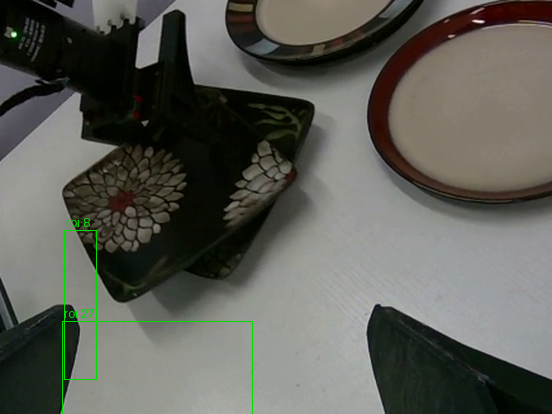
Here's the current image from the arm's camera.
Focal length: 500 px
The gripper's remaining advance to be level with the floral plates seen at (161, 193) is 10.4 inches.
